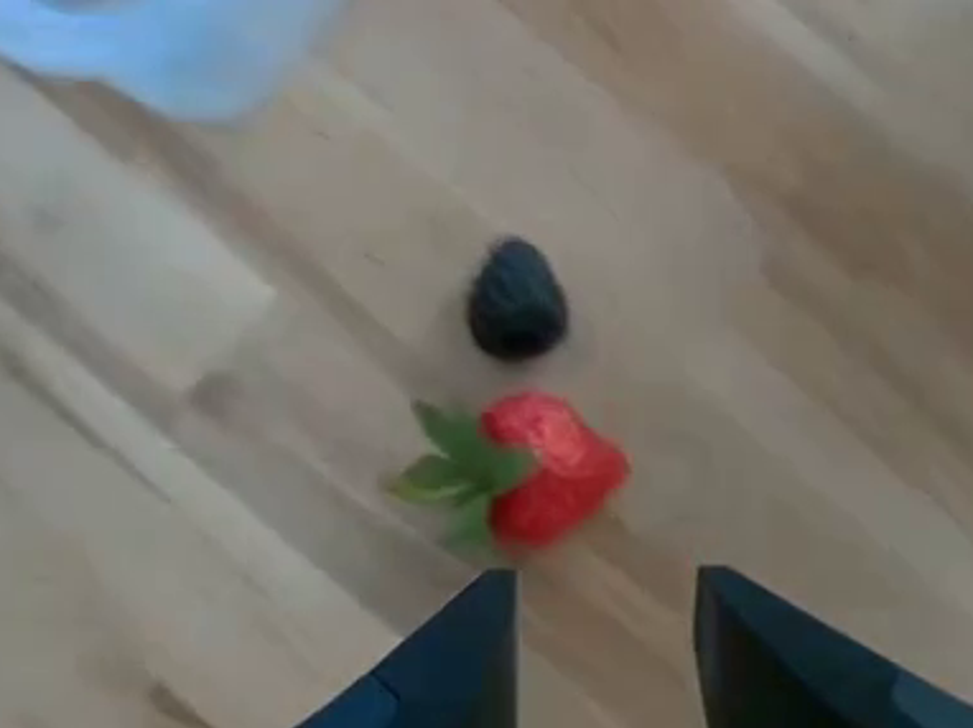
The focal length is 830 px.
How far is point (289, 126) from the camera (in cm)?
20.5
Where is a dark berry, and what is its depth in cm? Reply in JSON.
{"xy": [518, 304], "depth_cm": 17.8}
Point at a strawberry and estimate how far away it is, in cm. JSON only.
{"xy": [525, 469], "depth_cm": 17.5}
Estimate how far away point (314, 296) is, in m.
0.202
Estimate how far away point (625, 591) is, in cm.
19.8
